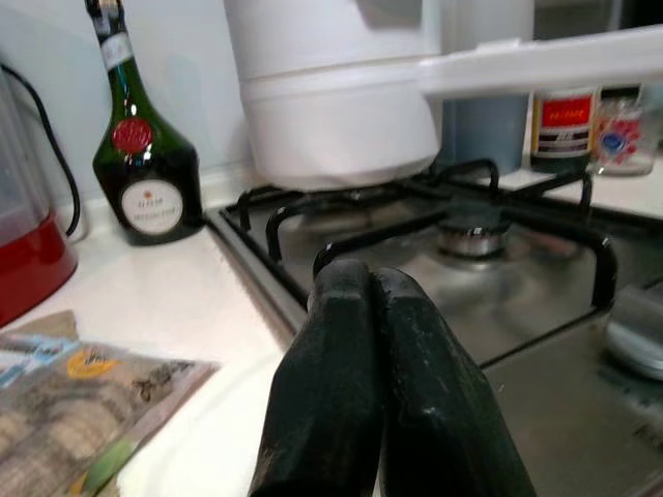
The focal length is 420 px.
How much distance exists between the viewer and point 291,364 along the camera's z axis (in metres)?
0.06

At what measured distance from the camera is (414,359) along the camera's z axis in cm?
6.2

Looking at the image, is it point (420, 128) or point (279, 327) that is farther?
point (420, 128)

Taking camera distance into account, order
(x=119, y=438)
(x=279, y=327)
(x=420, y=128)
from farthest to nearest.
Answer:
(x=420, y=128), (x=279, y=327), (x=119, y=438)

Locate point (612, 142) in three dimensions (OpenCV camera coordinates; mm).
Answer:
(297, -108, 438)

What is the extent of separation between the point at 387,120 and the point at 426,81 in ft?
0.14

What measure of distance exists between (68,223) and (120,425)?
1.242 feet

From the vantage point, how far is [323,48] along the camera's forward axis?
0.988 feet

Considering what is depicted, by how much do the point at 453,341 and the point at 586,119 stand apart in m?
0.48

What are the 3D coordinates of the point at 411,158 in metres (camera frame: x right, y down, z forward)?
(0.067, -0.072, 0.351)

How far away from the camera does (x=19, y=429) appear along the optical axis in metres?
0.16

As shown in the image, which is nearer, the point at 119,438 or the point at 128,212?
the point at 119,438

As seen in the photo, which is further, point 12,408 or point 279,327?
point 279,327

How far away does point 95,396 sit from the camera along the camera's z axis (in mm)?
175

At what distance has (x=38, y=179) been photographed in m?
0.37

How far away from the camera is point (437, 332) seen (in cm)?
6.7

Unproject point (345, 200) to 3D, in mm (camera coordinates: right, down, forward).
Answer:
(12, -40, 380)

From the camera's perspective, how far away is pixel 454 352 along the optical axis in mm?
64

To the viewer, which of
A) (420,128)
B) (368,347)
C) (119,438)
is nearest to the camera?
(368,347)

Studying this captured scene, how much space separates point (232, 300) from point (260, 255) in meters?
0.06

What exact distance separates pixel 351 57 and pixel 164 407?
257 mm

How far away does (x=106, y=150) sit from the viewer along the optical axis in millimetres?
387

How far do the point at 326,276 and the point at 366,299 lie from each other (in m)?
0.01
